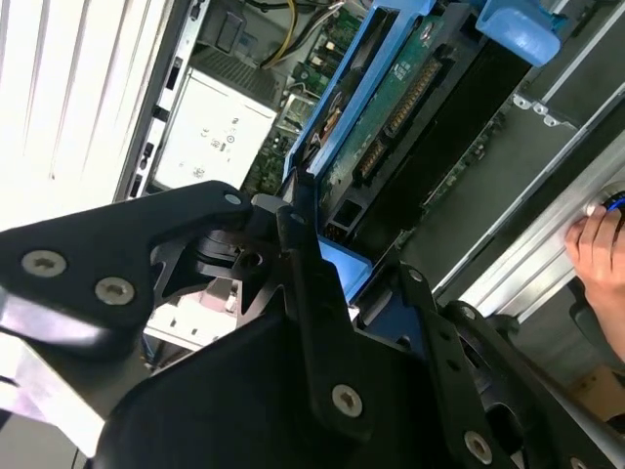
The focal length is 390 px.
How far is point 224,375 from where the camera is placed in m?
0.066

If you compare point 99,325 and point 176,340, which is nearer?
point 99,325

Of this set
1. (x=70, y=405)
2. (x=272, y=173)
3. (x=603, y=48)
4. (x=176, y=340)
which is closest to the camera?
(x=70, y=405)

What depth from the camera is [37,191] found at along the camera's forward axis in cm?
54.9

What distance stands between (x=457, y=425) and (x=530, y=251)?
2.010 feet

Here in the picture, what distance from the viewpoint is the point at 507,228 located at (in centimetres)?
37.1

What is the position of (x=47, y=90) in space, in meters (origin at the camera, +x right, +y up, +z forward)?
(-0.327, 0.177, 0.475)

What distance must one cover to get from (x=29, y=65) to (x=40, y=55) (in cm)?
2.1

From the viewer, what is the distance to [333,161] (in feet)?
0.484

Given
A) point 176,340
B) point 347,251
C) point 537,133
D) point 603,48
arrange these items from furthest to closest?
point 176,340 > point 537,133 > point 603,48 > point 347,251

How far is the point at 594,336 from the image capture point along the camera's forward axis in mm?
725

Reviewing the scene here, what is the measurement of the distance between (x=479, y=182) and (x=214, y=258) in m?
0.423

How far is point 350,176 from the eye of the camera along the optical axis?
0.418 feet

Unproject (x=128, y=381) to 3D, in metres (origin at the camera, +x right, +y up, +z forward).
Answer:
(-0.030, -0.025, 0.064)

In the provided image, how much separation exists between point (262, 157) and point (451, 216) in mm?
249

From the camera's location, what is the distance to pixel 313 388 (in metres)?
0.063

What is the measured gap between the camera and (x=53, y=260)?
66 mm

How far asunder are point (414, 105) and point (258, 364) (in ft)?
0.282

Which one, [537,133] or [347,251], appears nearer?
[347,251]

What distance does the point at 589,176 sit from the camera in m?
0.529

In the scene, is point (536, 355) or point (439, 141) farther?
point (536, 355)

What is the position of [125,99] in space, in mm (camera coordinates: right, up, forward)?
(-231, 167, 480)

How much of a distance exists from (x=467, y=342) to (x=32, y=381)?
0.338 feet
